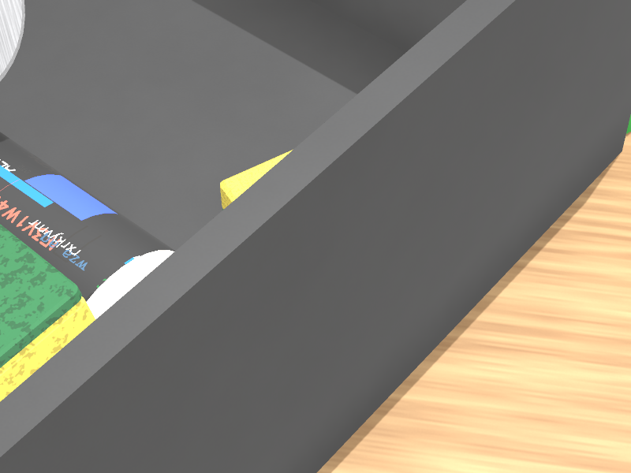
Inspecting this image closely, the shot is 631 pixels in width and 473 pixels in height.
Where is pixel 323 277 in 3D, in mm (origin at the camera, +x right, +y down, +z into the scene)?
(3, 14, 445)

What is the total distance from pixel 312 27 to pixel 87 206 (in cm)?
21.5

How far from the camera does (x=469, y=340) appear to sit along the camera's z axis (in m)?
0.573

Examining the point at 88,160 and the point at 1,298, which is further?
the point at 88,160

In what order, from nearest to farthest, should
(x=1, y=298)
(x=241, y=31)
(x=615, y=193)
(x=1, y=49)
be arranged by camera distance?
(x=1, y=298) → (x=1, y=49) → (x=615, y=193) → (x=241, y=31)

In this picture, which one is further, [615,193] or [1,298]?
[615,193]

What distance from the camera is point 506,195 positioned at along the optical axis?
1.791ft

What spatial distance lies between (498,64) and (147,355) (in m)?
0.172

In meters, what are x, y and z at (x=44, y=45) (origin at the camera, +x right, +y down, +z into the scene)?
(-0.138, -0.098, 0.691)

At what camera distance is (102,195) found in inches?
24.58

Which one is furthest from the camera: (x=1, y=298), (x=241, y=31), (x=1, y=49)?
(x=241, y=31)

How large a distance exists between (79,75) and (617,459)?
1.063 feet

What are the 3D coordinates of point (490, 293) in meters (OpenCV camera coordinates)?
(0.076, 0.025, 0.589)

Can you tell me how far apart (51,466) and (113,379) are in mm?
28

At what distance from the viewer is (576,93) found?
55.0cm

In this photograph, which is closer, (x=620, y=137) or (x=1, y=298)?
(x=1, y=298)

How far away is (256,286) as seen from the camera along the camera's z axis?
16.12 inches

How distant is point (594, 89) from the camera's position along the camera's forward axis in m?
0.566

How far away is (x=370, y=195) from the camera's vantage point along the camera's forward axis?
0.442 metres

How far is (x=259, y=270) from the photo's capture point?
40.5cm

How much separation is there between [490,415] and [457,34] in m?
0.176

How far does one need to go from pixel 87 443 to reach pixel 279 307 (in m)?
0.083

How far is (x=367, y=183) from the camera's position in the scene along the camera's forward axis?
1.426 ft
